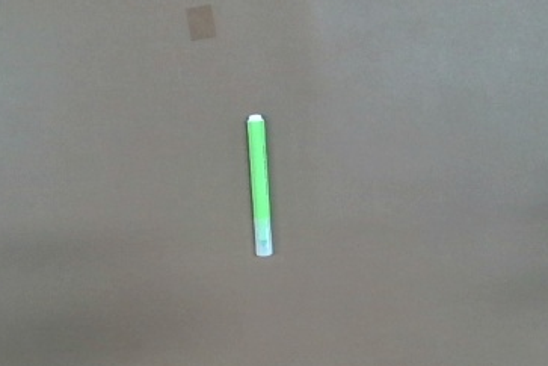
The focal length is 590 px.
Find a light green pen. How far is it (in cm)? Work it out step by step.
Position in the image: (254, 124)
Edges: (255, 115), (264, 255)
Apparent span = sqrt((264 - 255)^2 + (255 - 115)^2) = 140 px
True span ≈ 13.3 cm
Distance from the camera = focal length * true span / apparent span = 590 * 13.3 / 140 = 56.0 cm
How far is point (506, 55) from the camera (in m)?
0.535
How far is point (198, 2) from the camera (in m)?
0.536
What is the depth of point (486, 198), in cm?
55.2
